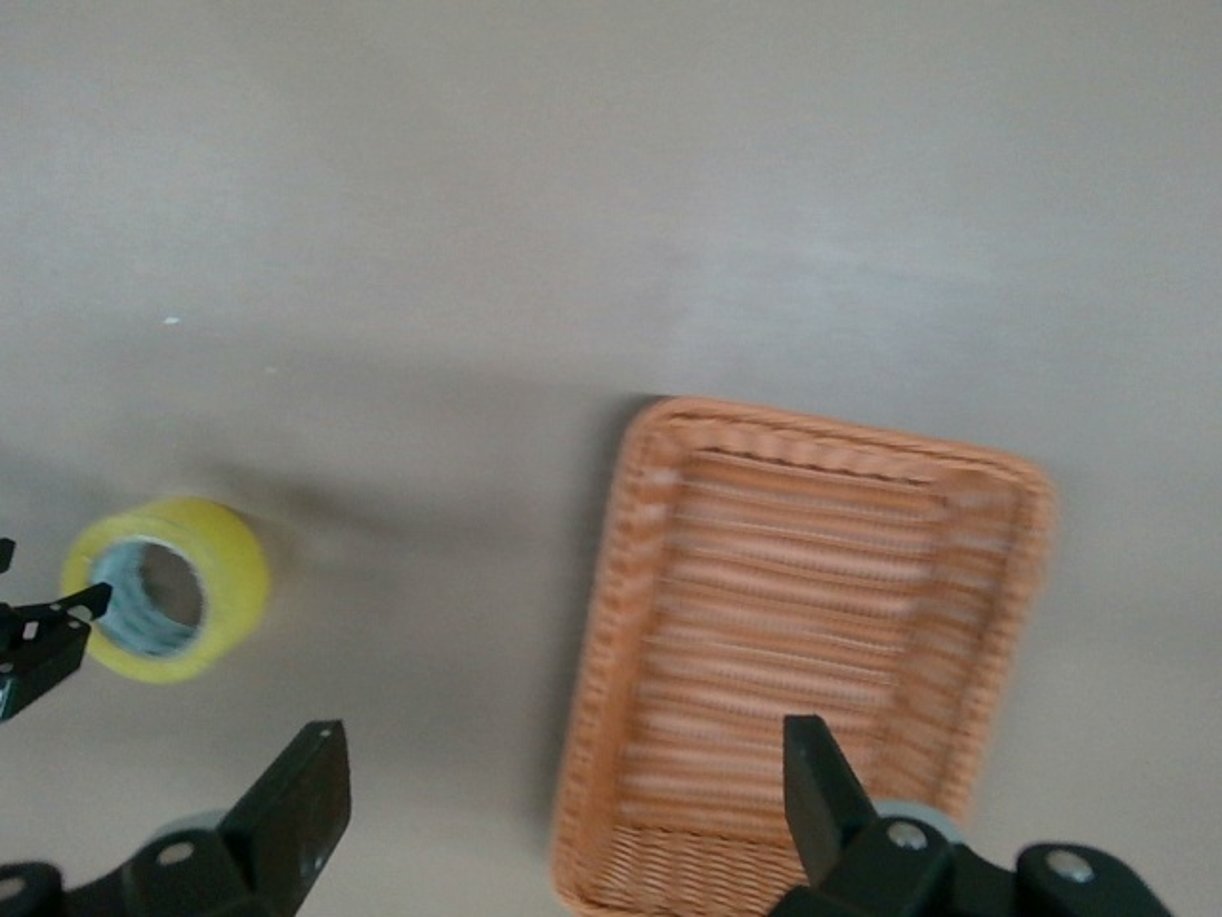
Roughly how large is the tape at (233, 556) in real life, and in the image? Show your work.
Real size ≈ 11.0 cm
Edges: (137, 506), (204, 669)
Size in pixels = sqrt((204 - 137)^2 + (669 - 506)^2) = 176 px
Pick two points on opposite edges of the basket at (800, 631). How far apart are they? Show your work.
Real size ≈ 24.6 cm
Edges: (584, 645), (992, 718)
Size in pixels = sqrt((992 - 584)^2 + (718 - 645)^2) = 414 px
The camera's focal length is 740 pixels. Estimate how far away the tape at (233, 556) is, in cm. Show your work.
Depth = focal length * real size / size in pixels = 740 * 11.0 / 176 = 46.2 cm
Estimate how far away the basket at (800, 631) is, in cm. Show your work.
Depth = focal length * real size / size in pixels = 740 * 24.6 / 414 = 44.0 cm
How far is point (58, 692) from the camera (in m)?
0.51
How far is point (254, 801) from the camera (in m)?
0.12
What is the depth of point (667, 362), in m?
0.46
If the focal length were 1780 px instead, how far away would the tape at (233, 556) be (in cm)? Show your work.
Depth = focal length * real size / size in pixels = 1780 * 11.0 / 176 = 111.2 cm
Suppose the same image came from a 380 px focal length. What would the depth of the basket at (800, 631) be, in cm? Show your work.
Depth = focal length * real size / size in pixels = 380 * 24.6 / 414 = 22.6 cm
